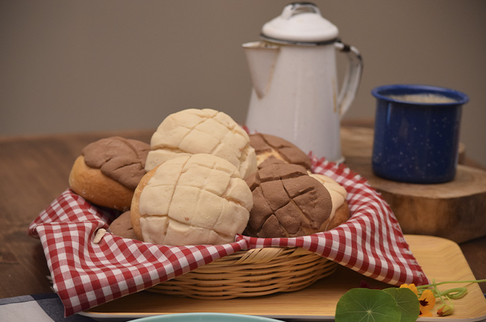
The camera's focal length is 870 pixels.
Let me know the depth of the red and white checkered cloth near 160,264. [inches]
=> 27.0 inches
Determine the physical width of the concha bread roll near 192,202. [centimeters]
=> 9.9 centimeters
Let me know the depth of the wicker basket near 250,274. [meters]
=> 0.715 meters
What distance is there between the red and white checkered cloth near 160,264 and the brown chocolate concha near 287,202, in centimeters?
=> 12.4 centimeters
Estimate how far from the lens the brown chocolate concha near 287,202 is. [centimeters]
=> 73.9 centimeters
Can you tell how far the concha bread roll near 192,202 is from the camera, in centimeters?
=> 70.2 centimeters
